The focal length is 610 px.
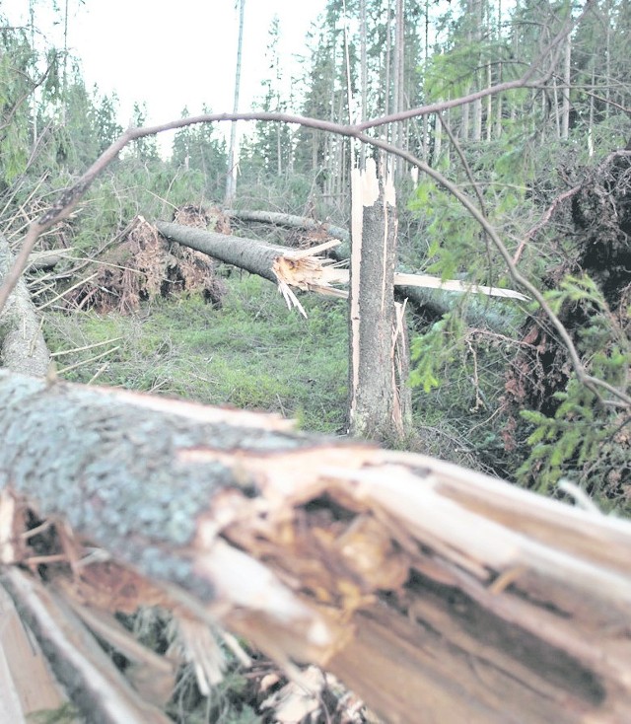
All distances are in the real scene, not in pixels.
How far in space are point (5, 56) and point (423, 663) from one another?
682cm

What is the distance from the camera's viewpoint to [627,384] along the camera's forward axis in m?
2.75

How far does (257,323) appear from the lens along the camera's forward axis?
29.9 feet

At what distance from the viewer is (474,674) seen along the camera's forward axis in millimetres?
1092

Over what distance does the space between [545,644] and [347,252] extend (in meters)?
6.39

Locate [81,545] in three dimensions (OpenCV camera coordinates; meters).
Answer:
(-0.56, 0.44, 1.45)

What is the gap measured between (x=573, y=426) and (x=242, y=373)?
162 inches

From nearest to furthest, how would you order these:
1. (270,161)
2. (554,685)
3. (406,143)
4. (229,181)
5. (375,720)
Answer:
1. (554,685)
2. (375,720)
3. (229,181)
4. (406,143)
5. (270,161)

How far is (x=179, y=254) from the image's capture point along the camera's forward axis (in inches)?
378

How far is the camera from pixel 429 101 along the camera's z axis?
11.7ft

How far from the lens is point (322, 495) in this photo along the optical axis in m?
1.17

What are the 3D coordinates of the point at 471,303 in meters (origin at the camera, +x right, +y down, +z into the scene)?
(1.35, -0.51, 5.25)

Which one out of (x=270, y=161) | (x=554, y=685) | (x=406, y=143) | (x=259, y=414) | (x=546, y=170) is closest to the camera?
(x=554, y=685)

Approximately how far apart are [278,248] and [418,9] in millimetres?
22764

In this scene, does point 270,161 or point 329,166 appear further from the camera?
point 270,161

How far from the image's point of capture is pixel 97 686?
1.33 m

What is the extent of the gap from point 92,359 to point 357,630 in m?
4.40

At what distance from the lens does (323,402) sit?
5902 millimetres

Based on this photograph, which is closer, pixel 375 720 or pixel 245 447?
pixel 245 447

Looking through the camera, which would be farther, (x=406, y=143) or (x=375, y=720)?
(x=406, y=143)

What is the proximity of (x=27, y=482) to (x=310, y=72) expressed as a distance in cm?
3353

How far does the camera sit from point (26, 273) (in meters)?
7.25

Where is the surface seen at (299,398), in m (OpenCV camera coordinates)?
(-0.16, 0.36, 5.98)
